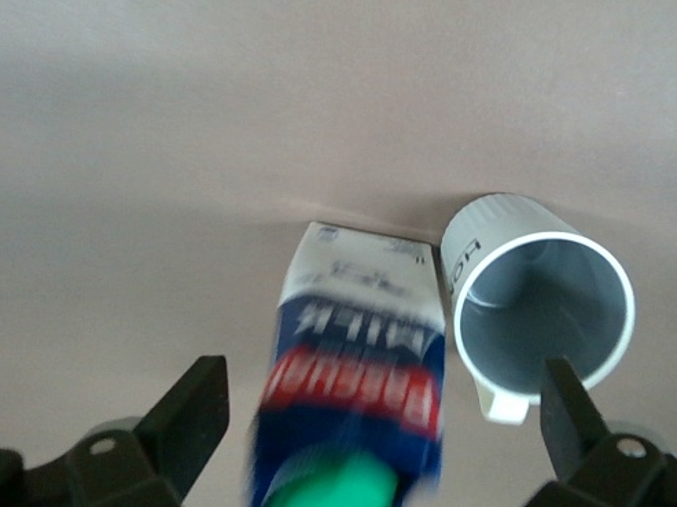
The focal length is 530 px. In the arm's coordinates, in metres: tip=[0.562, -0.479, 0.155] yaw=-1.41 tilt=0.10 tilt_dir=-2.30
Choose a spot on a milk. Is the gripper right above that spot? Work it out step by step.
Milk: pixel (352, 381)
Where the gripper would land: (384, 313)
Gap right in the image ≈ -0.011 m
Gap up in the image ≈ -0.007 m
Image right, in the arm's axes = (cos(yaw), sin(yaw)) = (cos(-1.41), sin(-1.41)) = (0.160, -0.987)
Image up, in the arm's axes = (-sin(yaw), cos(yaw)) = (0.987, 0.160)
Move = gap right · image right + gap up · image up = -0.011 · (0.160, -0.987) + (-0.007) · (0.987, 0.160) = (-0.009, 0.010) m
New position = tip + move = (0.562, -0.479) + (-0.009, 0.010) = (0.553, -0.469) m
Distance to move = √((-0.009)² + 0.010²) = 0.013 m
Lined up (within 0.02 m)? 0.013 < 0.02, so yes
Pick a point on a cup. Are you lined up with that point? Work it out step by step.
Cup: pixel (540, 298)
Where the gripper would land: (384, 313)
Gap right in the image ≈ 0.092 m
Gap up in the image ≈ -0.029 m (measured in the arm's xy plane; from this camera angle, the point appears above the landing spot)
Image right, in the arm's axes = (cos(yaw), sin(yaw)) = (cos(-1.41), sin(-1.41)) = (0.160, -0.987)
Image up, in the arm's axes = (-sin(yaw), cos(yaw)) = (0.987, 0.160)
Move = gap right · image right + gap up · image up = 0.092 · (0.160, -0.987) + (-0.029) · (0.987, 0.160) = (-0.014, -0.095) m
New position = tip + move = (0.562, -0.479) + (-0.014, -0.095) = (0.548, -0.574) m
Distance to move = √((-0.014)² + (-0.095)²) = 0.096 m
Lined up (within 0.02 m)? 0.096 ≥ 0.02, so no
